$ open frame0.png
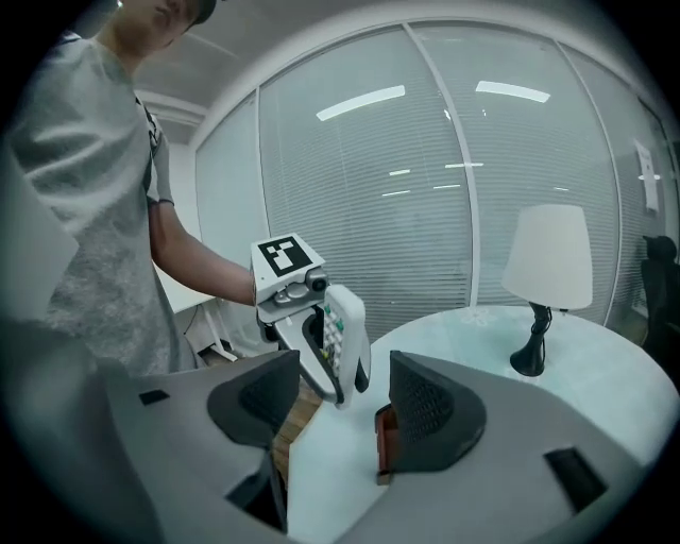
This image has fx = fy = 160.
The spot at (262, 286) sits 15.4 centimetres from the camera.
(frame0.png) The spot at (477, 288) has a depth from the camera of 58.3 centimetres.
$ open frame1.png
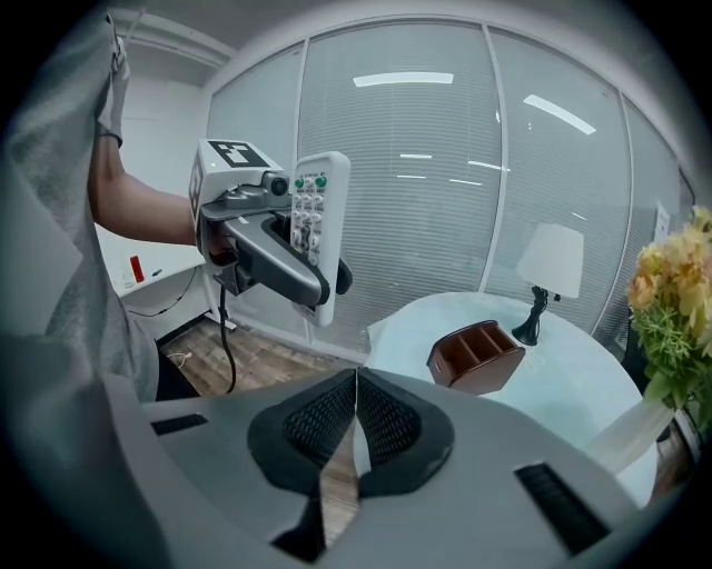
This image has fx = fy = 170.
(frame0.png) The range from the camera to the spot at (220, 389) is 4.3 centimetres.
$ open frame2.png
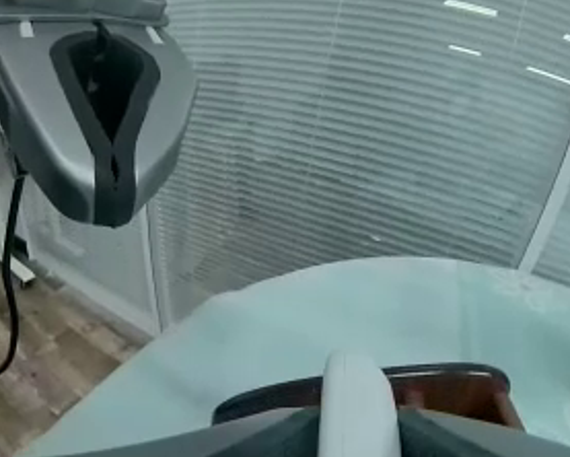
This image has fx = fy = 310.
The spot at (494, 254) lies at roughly 57.8 centimetres from the camera.
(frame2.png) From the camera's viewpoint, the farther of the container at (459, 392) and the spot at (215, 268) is the spot at (215, 268).
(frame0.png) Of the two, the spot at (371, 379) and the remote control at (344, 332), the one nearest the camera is the remote control at (344, 332).
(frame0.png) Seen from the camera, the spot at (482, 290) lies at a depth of 57.5 centimetres.
